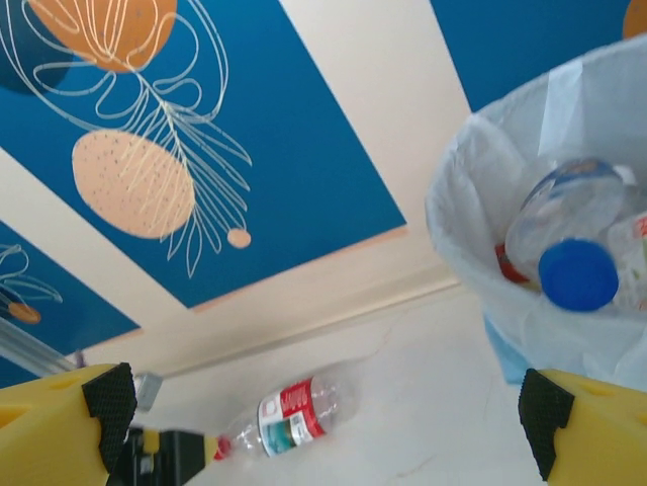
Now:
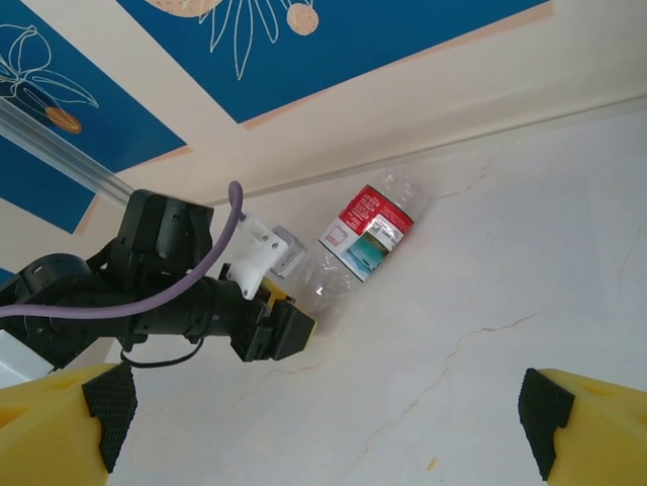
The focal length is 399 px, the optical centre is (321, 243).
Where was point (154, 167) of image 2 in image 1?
[106, 348]
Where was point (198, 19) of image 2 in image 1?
[159, 239]
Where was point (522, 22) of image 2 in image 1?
[389, 237]
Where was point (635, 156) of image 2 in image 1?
[481, 322]
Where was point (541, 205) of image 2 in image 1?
[427, 363]
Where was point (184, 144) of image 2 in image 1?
[137, 327]
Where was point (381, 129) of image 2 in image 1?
[306, 307]
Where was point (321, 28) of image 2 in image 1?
[253, 244]
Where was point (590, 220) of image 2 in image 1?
[460, 373]
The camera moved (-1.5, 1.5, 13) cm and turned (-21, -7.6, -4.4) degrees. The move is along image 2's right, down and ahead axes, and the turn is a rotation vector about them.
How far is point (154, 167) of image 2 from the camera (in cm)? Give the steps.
In image 1: (106, 348)
Lens distortion: small
Corrected for the turn = (106, 348) rotated by (21, 7.6, 4.4) degrees = (172, 184)
Parallax in x = 172 - 154 = 18 px
Pixels from centre = 172 - 321 = -149 px
Depth = (focal length * move right - pixels from centre * move ahead) / parallax = (399 * (-1.5) - (-149) * 13) / 18 = (-598.5 - (-1937)) / 18 = 1338.5 / 18 = 74.4 cm
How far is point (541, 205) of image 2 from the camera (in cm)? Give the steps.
In image 1: (427, 363)
Lens distortion: small
Corrected for the turn = (427, 363) rotated by (21, 7.6, 4.4) degrees = (476, 225)
Parallax in x = 476 - 541 = -65 px
Pixels from centre = 476 - 321 = 155 px
Depth = (focal length * move right - pixels from centre * move ahead) / parallax = (399 * (-1.5) - 155 * 13) / (-65) = (-598.5 - 2015) / (-65) = -2613.5 / (-65) = 40.2 cm
